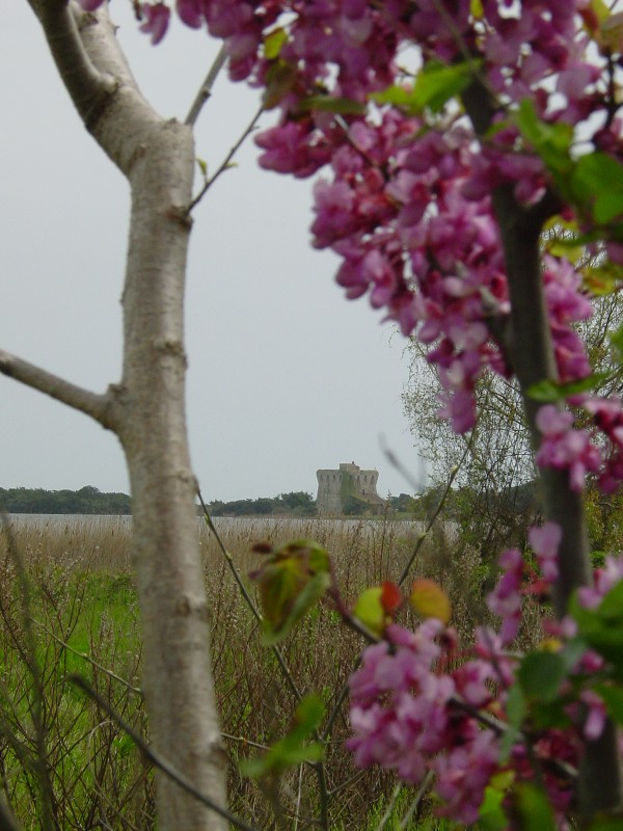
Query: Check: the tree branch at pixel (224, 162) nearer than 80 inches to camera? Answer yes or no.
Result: yes
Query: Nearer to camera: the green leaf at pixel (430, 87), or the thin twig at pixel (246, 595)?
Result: green leaf
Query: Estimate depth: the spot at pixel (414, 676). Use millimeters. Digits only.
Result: 693
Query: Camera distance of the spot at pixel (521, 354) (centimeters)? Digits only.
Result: 71.7
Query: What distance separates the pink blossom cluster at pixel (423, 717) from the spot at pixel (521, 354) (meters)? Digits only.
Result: 0.207
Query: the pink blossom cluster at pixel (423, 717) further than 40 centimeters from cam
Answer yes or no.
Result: yes
